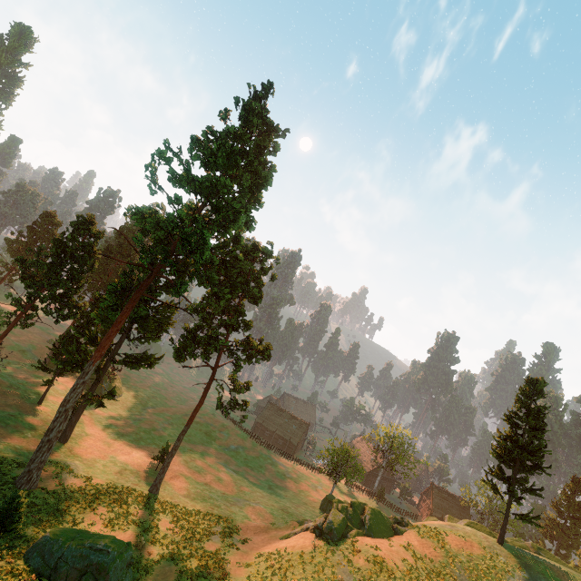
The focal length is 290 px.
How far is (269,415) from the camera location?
3009 inches

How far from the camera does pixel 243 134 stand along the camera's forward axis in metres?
30.0

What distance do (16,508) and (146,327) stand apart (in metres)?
20.1

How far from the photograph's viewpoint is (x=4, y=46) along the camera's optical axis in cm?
7456

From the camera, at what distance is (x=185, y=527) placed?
87.7ft

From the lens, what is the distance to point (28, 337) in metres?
60.5

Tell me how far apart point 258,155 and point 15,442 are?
38.5 m

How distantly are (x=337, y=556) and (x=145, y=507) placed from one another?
59.8 feet

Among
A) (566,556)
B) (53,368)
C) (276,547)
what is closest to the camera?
(276,547)

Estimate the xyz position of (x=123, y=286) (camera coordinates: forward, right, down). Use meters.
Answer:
(29.19, -16.83, -0.41)

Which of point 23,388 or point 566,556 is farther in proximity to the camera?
point 566,556

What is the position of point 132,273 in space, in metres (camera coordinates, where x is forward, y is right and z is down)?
(31.02, -16.91, -1.79)

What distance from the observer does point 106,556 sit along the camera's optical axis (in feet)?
55.4

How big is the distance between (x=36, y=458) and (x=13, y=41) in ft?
355

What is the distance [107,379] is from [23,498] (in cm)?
4501

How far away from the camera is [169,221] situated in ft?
81.3

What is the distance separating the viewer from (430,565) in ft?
79.2

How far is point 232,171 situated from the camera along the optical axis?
2875 cm

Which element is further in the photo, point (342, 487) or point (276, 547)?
point (342, 487)

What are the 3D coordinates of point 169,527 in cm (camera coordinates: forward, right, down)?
(2584, -1078, 2112)

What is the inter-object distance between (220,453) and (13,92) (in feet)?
346

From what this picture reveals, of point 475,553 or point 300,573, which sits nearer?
point 300,573

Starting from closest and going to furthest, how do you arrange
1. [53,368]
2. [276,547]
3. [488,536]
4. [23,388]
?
[276,547] < [488,536] < [23,388] < [53,368]
